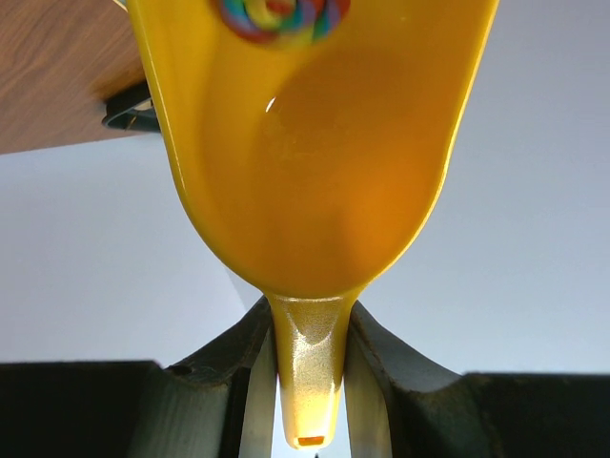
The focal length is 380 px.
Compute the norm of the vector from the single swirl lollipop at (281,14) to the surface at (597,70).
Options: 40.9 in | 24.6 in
24.6 in
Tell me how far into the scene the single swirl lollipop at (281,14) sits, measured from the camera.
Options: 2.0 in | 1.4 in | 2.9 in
2.9 in
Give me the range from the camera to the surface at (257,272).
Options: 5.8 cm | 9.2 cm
9.2 cm
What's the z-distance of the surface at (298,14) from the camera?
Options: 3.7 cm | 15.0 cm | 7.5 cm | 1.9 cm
7.5 cm
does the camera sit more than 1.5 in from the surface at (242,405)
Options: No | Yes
Yes
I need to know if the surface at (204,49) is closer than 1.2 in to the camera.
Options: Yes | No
No
